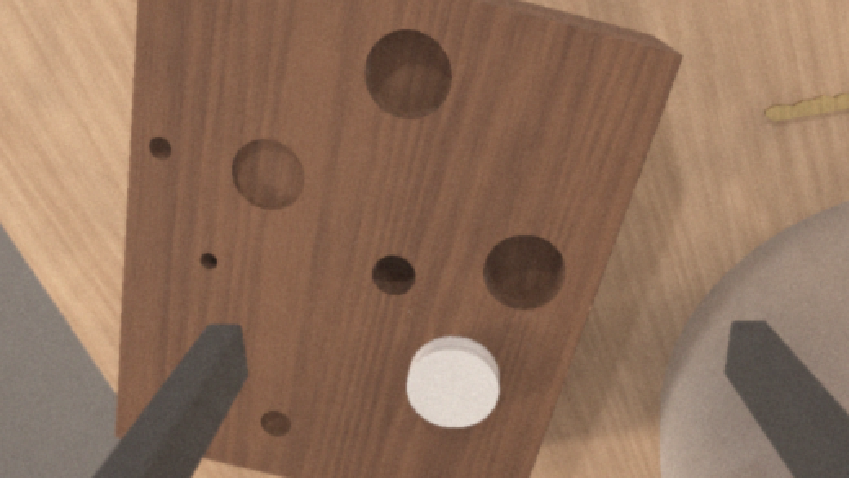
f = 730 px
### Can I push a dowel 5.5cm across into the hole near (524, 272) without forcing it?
no

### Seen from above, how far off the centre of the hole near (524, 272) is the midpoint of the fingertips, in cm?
2.9cm

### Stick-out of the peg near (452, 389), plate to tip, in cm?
0.9cm

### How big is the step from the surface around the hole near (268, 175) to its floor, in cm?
0.4cm

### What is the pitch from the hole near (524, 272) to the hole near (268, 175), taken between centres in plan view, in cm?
9.1cm

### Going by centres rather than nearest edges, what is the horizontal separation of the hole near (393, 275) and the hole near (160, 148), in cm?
8.7cm

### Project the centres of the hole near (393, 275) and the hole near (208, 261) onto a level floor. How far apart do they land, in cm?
6.5cm

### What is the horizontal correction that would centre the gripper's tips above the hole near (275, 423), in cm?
12.5cm

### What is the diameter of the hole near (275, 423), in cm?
1.2cm

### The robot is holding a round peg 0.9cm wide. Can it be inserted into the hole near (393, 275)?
yes

